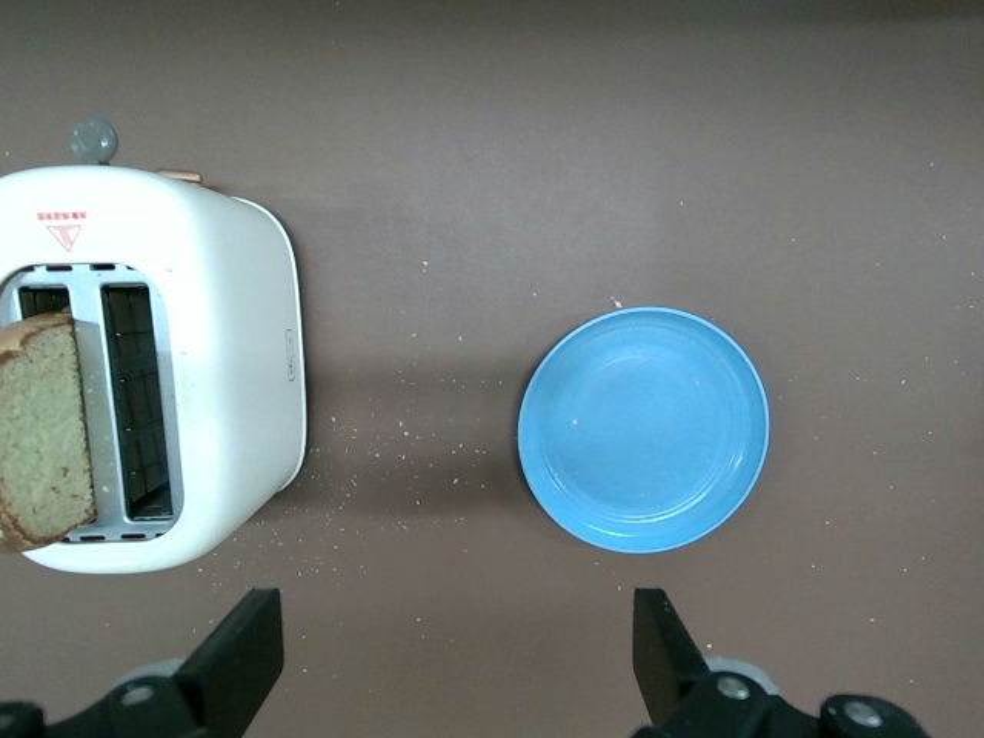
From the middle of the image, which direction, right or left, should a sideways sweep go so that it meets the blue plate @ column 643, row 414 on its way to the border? right
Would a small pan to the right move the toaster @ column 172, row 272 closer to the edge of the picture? yes
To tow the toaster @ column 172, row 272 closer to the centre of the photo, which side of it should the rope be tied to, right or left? right
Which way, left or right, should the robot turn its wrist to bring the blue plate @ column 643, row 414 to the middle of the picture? right
